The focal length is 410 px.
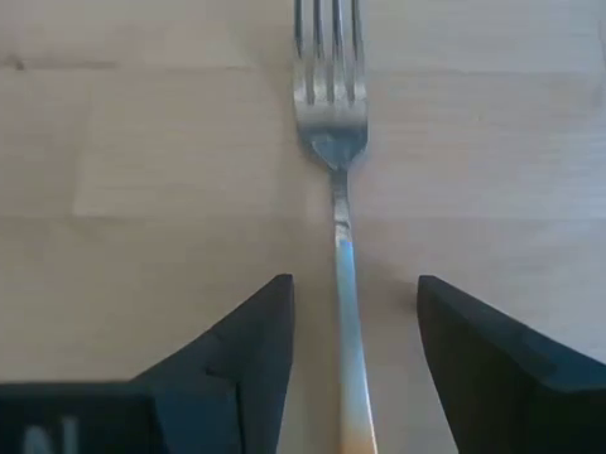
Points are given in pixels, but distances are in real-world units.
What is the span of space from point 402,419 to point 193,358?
0.073 m

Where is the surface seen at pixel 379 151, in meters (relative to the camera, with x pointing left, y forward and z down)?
(-0.024, 0.128, -0.024)

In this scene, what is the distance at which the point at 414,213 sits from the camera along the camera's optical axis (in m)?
0.123

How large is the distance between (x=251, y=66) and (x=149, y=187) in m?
0.053

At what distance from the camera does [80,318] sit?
125 mm

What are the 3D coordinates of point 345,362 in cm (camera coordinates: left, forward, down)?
(-1.2, 11.4, 3.8)

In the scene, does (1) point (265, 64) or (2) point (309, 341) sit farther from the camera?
(1) point (265, 64)

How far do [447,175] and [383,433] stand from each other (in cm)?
7.7

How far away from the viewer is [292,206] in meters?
0.127

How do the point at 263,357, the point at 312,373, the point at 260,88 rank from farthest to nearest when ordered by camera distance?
the point at 260,88 > the point at 312,373 > the point at 263,357

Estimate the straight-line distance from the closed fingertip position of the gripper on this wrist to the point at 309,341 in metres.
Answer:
0.022

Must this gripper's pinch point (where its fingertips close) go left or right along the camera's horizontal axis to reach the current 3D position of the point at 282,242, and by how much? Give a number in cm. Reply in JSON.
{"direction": "left", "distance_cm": 2.3}

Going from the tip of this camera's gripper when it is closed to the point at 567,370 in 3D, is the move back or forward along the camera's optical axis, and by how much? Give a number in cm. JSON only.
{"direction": "back", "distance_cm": 5.1}

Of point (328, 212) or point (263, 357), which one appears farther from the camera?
point (328, 212)

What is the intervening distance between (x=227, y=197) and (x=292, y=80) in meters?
0.046

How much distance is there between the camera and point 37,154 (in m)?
0.137

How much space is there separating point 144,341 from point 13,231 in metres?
0.055

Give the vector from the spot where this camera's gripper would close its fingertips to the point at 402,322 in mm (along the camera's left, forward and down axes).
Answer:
(-12, 8, 9)

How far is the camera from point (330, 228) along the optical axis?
0.124m

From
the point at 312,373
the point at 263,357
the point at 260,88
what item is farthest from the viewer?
the point at 260,88

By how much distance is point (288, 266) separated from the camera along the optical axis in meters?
0.123

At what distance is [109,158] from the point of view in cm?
13.6

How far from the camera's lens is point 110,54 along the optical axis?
0.473 ft

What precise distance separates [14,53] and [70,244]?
7.2cm

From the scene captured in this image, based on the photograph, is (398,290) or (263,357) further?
(398,290)

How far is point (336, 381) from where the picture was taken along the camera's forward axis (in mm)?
114

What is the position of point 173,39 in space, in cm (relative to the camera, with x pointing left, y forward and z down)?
(4.5, 14.4, -6.5)
